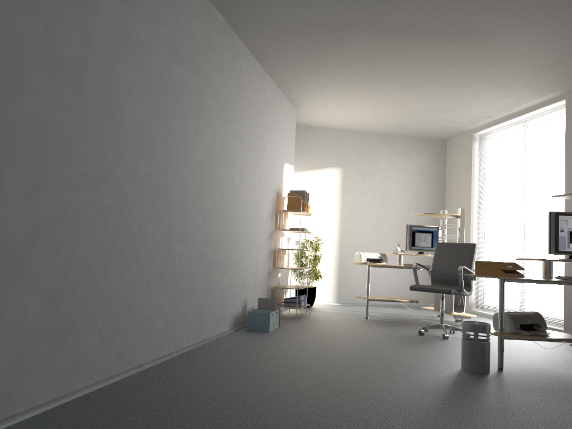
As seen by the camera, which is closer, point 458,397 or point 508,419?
point 508,419

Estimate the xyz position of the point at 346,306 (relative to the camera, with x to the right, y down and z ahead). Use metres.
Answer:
(0.99, 1.50, 8.08)

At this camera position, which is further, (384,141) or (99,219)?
(384,141)

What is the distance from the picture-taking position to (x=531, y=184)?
6.87 meters

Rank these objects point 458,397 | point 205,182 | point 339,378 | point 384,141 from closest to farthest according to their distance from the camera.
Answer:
point 458,397 → point 339,378 → point 205,182 → point 384,141

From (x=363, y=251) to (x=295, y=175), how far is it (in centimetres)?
175

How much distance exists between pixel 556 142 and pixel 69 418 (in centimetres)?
656

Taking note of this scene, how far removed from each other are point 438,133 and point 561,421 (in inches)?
254

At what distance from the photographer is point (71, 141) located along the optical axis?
2633mm

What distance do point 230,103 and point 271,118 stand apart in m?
1.44

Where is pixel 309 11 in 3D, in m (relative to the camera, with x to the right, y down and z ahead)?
(0.21, -1.81, 4.42)

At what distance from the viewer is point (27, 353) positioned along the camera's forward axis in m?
2.37

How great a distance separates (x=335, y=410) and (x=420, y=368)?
4.48 feet

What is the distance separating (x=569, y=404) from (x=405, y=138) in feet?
20.7

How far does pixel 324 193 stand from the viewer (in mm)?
8405

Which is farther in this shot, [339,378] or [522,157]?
[522,157]

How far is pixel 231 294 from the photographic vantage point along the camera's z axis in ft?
16.6

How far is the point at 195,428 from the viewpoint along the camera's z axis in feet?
7.62

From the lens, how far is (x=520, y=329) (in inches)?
158

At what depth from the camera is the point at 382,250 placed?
28.1 ft

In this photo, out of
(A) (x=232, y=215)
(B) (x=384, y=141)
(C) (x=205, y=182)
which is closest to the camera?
(C) (x=205, y=182)

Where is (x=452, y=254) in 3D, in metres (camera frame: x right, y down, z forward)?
(1.94, 0.47, 5.79)

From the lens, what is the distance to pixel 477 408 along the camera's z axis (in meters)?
2.87
